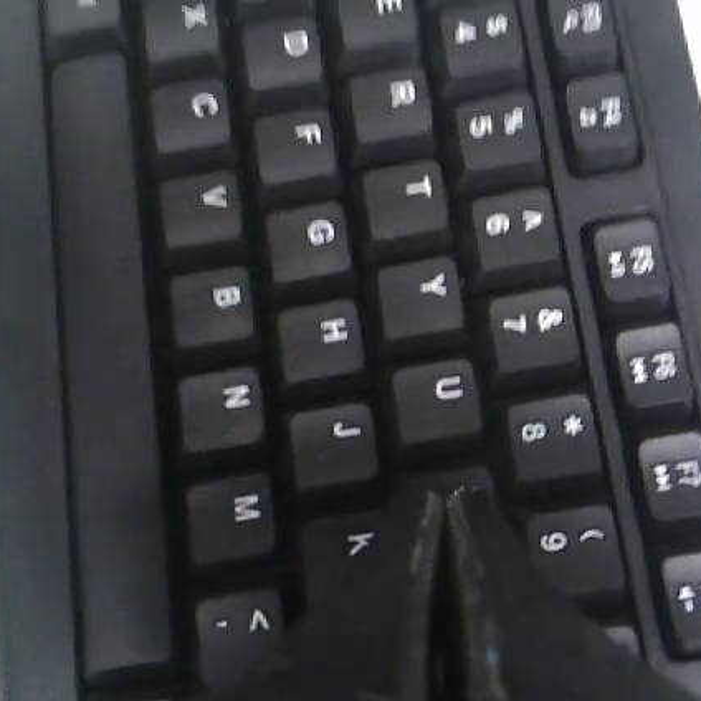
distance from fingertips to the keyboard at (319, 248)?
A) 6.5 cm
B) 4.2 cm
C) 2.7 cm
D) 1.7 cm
A) 6.5 cm

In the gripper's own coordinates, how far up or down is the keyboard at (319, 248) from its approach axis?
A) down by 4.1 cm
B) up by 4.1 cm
B) up by 4.1 cm

